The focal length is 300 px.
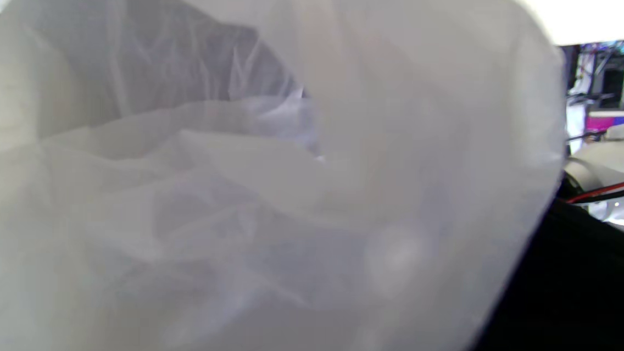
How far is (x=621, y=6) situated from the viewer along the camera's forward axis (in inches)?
19.57

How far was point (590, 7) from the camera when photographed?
0.51 m

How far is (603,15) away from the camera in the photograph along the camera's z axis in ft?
1.76

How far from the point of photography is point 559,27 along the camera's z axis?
596mm
